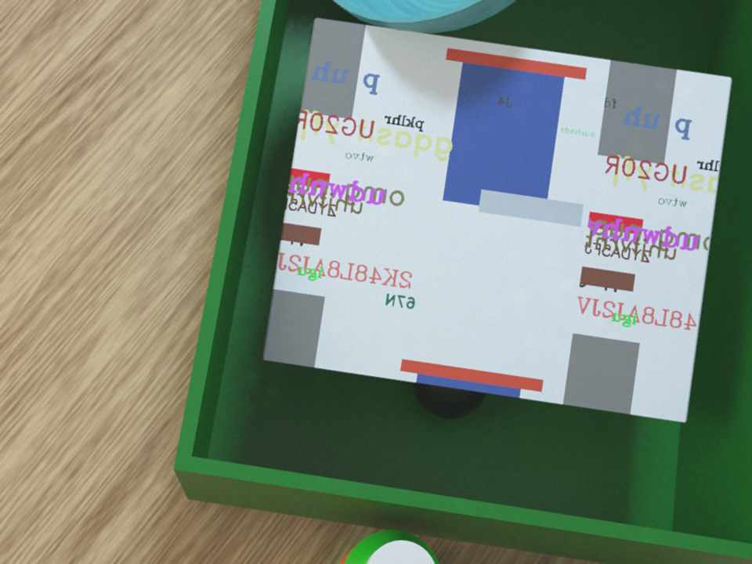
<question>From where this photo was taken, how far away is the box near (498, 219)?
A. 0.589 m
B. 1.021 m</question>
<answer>A.</answer>
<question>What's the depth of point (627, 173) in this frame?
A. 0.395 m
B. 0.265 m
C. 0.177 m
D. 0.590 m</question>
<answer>D.</answer>
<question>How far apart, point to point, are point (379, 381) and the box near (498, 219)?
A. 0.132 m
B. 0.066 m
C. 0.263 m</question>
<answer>A.</answer>
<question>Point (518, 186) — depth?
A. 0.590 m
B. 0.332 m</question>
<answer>A.</answer>
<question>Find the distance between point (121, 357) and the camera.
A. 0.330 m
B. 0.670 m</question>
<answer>B.</answer>
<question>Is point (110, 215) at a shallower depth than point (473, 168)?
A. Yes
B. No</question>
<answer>B.</answer>
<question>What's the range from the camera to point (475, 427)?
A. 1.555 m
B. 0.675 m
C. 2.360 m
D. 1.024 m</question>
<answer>B.</answer>
